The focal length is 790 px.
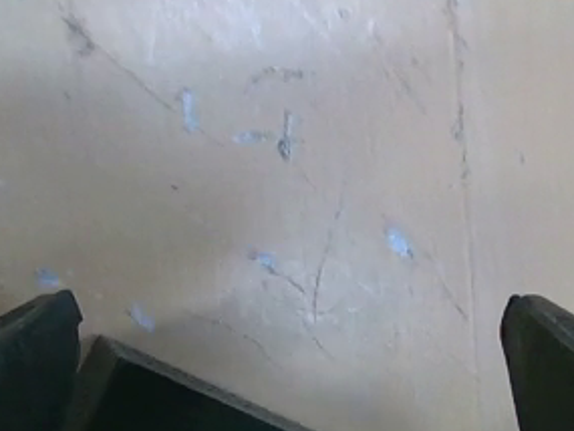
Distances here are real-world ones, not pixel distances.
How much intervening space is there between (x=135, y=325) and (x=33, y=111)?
0.05m

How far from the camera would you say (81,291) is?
0.17 m

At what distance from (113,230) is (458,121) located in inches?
3.79

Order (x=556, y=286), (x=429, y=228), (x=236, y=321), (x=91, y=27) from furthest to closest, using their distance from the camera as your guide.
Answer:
(x=556, y=286) → (x=429, y=228) → (x=236, y=321) → (x=91, y=27)

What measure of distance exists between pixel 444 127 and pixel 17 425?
13.3 cm

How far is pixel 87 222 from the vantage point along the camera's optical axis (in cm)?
17.1

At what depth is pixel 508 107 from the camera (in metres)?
0.22

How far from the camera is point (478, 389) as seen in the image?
22.5 centimetres

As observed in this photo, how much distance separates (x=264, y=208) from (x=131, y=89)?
0.04 metres

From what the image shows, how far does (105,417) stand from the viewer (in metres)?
0.15

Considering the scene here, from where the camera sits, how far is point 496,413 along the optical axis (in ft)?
0.75

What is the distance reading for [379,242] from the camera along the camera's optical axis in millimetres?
204

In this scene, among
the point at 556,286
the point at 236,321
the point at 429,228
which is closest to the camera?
the point at 236,321

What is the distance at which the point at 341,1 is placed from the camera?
0.19 meters

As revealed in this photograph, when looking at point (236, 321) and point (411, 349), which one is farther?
point (411, 349)

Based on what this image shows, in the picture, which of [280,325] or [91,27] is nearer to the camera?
[91,27]

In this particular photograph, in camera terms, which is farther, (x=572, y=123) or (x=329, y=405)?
(x=572, y=123)

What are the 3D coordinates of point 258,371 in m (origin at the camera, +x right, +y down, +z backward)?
(-0.007, 0.038, -0.193)

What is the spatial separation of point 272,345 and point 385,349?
0.03 m

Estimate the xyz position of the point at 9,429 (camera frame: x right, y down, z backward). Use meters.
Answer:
(-0.041, 0.032, -0.119)

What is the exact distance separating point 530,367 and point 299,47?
0.311ft

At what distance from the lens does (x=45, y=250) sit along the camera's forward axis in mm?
167

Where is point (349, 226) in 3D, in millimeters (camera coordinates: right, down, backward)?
(16, 3, -199)
